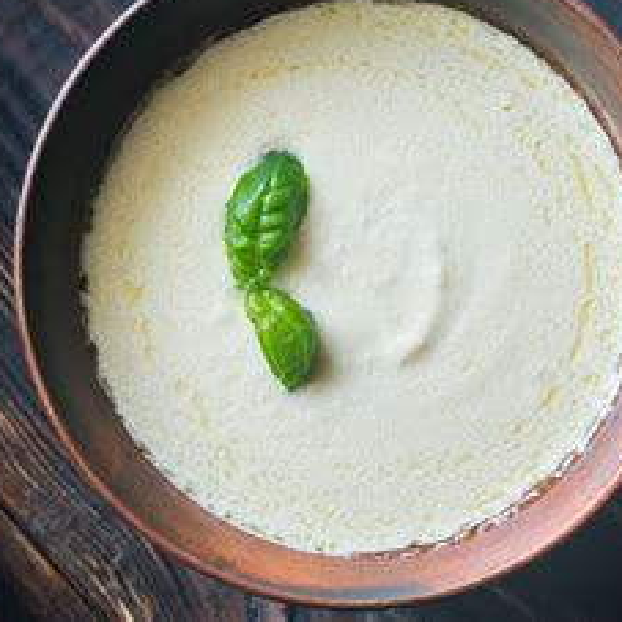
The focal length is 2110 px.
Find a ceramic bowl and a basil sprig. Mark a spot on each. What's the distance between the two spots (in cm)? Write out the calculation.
Ceramic bowl: pixel (234, 9), depth ≈ 53.3 cm
Basil sprig: pixel (261, 256), depth ≈ 51.3 cm
Difference across the image ≈ 6.3 cm
Depth difference = 53.3 - 51.3 = 2.0 cm
Total distance = sqrt(difference across the image^2 + depth difference^2) = sqrt(6.3^2 + 2.0^2) = 6.6 cm
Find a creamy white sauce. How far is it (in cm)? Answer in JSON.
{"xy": [382, 269], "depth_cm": 52.2}
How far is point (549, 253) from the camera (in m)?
0.530
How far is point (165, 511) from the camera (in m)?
0.524
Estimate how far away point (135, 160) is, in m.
0.534
